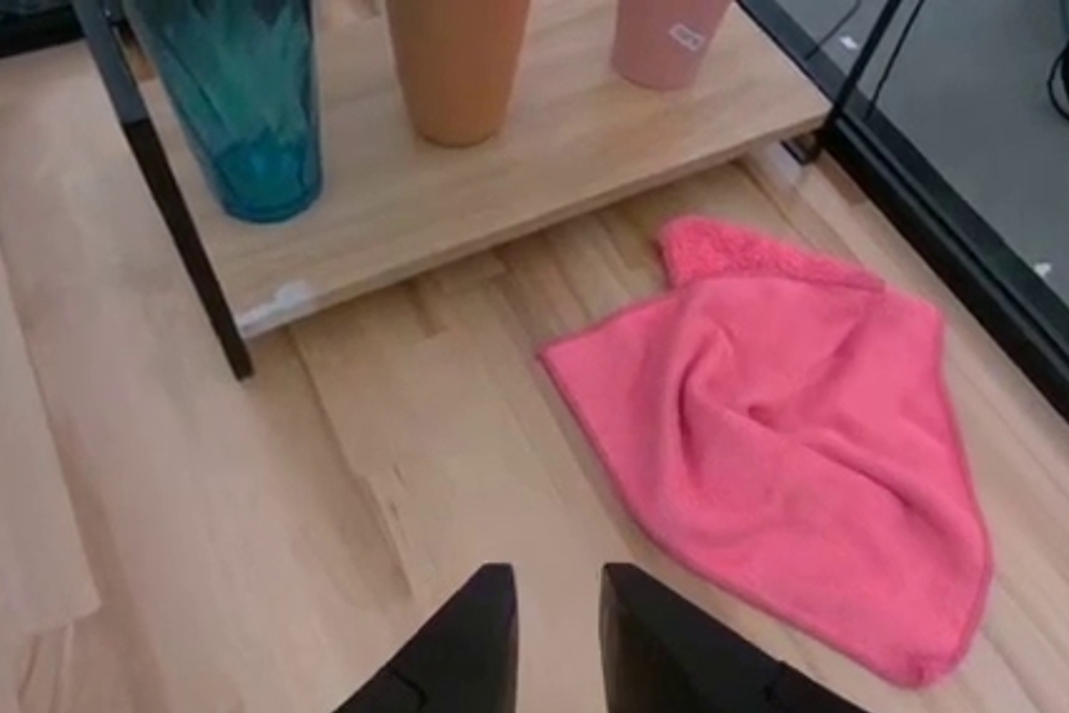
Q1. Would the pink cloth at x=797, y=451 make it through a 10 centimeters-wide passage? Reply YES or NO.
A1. NO

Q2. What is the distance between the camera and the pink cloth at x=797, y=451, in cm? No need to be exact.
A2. Somewhere near 43 centimeters.

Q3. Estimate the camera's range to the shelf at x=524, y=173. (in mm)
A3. Maybe 478 millimeters.

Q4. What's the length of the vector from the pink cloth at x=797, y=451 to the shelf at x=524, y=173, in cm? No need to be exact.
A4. That's roughly 22 centimeters.

